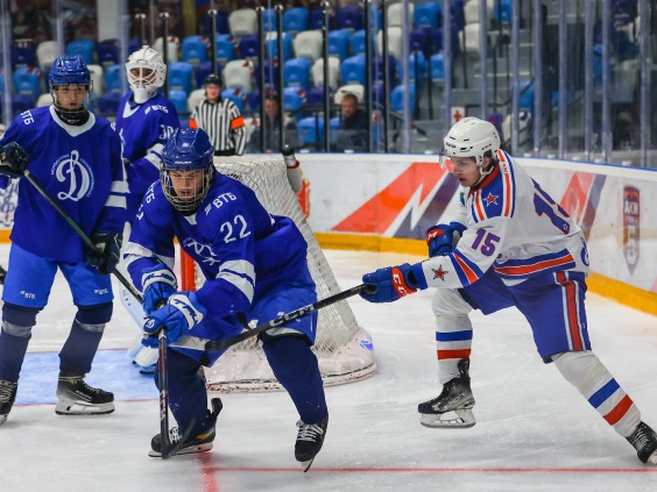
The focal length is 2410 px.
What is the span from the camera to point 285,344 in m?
6.02

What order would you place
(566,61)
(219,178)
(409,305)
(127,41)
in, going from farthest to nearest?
(127,41), (566,61), (409,305), (219,178)

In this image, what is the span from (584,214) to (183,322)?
6627mm

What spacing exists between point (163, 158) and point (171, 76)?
43.1 ft

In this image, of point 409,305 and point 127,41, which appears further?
point 127,41

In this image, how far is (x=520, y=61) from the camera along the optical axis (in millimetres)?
14548

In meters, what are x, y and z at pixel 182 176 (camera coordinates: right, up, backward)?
(-0.35, 0.17, -5.74)

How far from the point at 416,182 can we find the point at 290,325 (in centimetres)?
919

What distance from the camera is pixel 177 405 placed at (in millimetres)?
6322

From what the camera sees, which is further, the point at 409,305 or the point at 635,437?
the point at 409,305

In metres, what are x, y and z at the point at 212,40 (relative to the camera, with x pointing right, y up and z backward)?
(-0.85, 1.52, -17.69)

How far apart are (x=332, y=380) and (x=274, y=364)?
2096mm

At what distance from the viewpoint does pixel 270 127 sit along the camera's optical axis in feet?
57.4

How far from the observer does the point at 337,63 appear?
1734 centimetres

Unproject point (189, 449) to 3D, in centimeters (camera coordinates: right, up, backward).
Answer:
(-38, -56, -658)

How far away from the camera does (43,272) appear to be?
7.29m

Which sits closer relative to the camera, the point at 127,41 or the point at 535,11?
the point at 535,11

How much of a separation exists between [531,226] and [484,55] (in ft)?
28.8

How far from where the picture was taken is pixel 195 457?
21.5ft

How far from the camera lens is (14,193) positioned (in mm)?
16605

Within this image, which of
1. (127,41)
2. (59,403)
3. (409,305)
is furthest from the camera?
(127,41)

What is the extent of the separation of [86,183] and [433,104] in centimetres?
889

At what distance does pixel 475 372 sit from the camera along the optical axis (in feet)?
28.3
